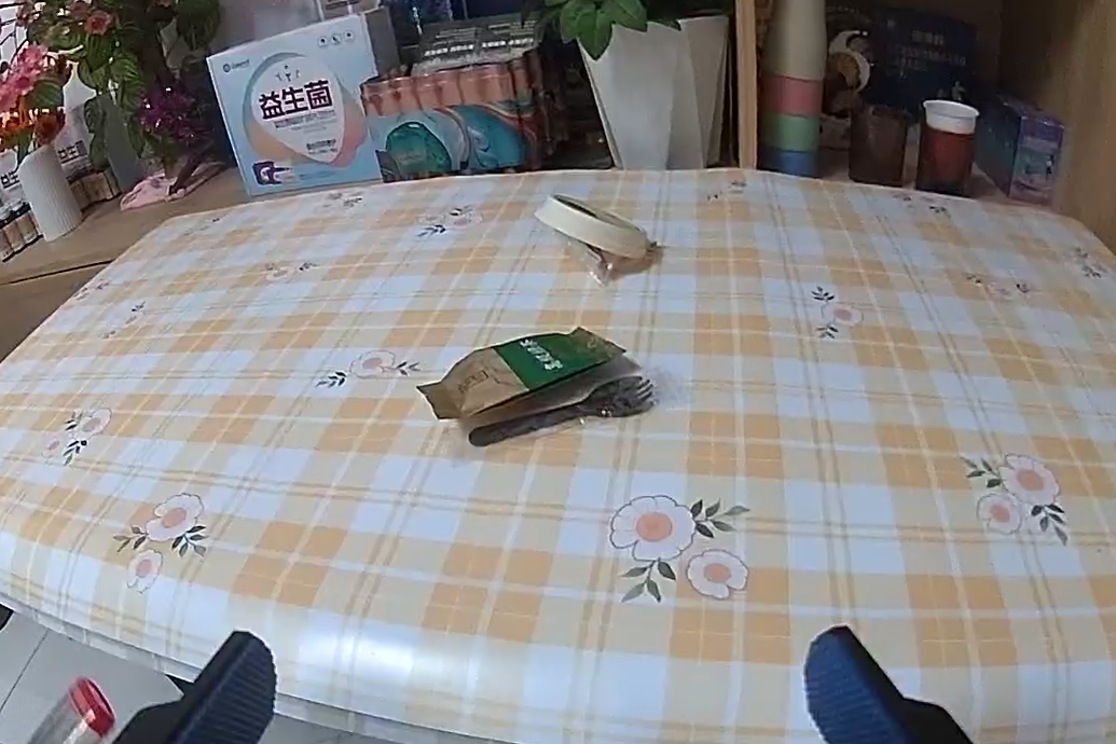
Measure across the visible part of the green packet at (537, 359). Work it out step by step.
Real span ≈ 10.9 cm
Edges: (427, 399), (599, 337)
Span in the image = √((599 - 427)² + (399 - 337)²) = 183 px
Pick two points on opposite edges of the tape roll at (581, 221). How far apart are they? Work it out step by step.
Real span ≈ 8.6 cm
Edges: (542, 205), (649, 250)
Span in the image = √((649 - 542)² + (250 - 205)²) = 116 px
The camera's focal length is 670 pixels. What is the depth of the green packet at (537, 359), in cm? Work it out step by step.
Distance = focal length · real span / span in the image = 670 · 10.9 / 183 = 39.9 cm
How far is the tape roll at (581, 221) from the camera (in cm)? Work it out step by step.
Distance = focal length · real span / span in the image = 670 · 8.6 / 116 = 49.7 cm
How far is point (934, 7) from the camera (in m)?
0.667
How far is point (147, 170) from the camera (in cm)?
111.3
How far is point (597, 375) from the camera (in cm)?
39.0
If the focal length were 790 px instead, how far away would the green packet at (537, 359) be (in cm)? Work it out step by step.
Distance = focal length · real span / span in the image = 790 · 10.9 / 183 = 47.1 cm
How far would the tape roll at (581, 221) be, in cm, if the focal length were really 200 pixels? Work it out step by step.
Distance = focal length · real span / span in the image = 200 · 8.6 / 116 = 14.8 cm
